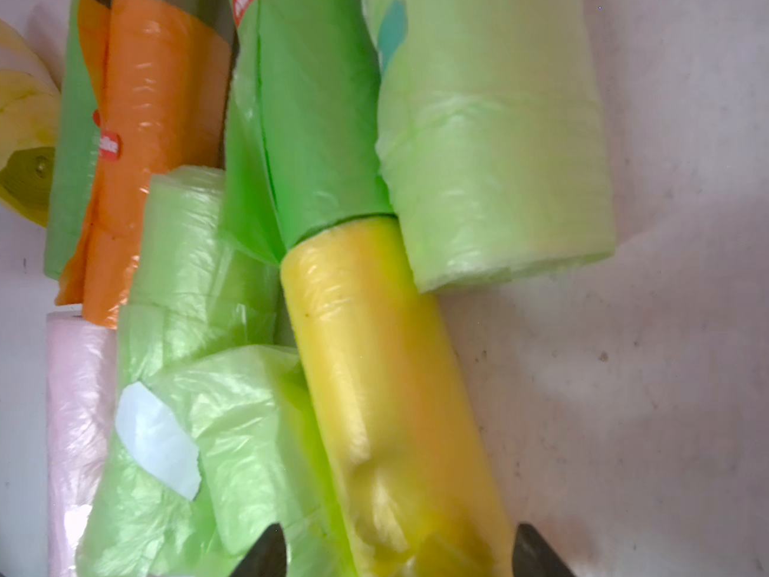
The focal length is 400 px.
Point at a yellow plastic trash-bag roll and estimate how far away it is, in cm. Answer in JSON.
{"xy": [418, 492], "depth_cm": 10.4}
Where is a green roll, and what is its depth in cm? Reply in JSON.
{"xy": [489, 111], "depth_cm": 8.5}
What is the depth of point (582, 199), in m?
0.088
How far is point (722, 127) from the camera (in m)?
0.099
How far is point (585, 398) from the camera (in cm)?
11.7
